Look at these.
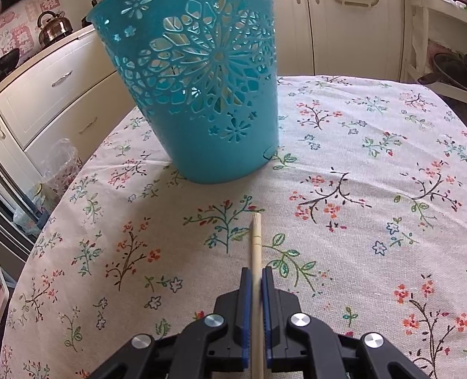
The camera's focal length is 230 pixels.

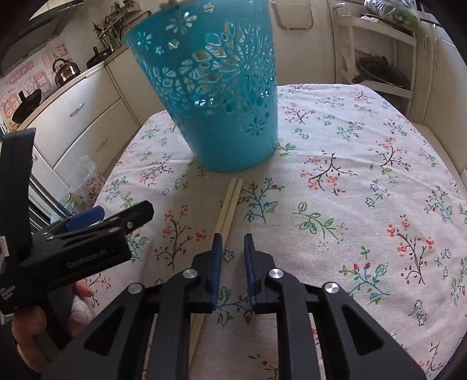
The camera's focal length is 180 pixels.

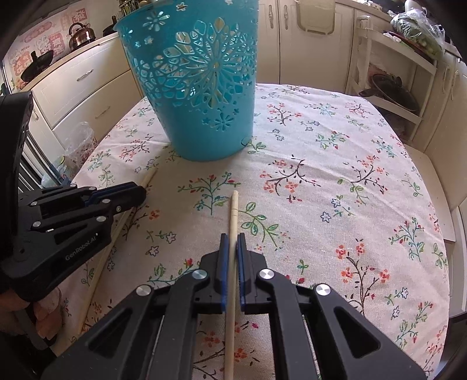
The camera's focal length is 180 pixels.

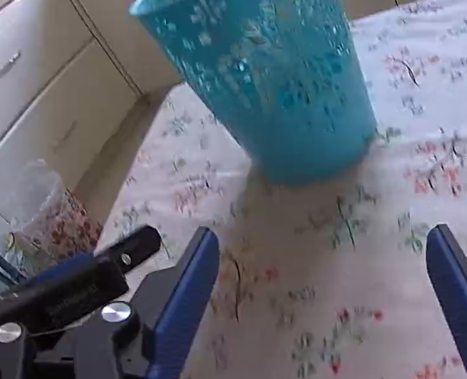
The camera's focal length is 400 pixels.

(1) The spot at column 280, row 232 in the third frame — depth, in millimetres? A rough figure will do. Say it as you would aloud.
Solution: one hundred thirty millimetres
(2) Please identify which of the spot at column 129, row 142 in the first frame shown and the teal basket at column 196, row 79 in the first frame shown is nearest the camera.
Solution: the teal basket at column 196, row 79 in the first frame shown
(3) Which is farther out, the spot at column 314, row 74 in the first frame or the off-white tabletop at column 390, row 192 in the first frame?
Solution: the spot at column 314, row 74 in the first frame
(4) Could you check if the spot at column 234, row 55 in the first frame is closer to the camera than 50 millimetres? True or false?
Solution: false
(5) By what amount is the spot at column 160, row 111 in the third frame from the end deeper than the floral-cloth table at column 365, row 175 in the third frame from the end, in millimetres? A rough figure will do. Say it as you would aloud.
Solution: one thousand thirteen millimetres
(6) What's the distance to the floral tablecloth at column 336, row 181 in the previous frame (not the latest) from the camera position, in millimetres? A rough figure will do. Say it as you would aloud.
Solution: one hundred fifty-one millimetres
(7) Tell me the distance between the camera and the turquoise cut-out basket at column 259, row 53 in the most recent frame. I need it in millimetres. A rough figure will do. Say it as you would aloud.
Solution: one hundred ninety-six millimetres
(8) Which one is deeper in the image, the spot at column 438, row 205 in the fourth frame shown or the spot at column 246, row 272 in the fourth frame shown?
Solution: the spot at column 246, row 272 in the fourth frame shown
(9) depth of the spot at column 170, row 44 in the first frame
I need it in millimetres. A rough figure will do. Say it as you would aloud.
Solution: one hundred one millimetres
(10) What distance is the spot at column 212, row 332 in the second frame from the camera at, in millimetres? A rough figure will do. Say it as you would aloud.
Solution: ninety-three millimetres
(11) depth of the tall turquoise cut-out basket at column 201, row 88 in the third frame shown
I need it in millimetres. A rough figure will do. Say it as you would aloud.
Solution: one hundred fourteen millimetres
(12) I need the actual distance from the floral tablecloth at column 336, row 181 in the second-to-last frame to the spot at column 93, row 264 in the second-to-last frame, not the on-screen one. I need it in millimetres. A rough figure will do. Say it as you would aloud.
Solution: two hundred forty-five millimetres
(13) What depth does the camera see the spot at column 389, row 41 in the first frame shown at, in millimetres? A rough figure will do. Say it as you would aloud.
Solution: six hundred ten millimetres
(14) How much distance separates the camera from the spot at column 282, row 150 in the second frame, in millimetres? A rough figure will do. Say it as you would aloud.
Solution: one hundred eighty-four millimetres
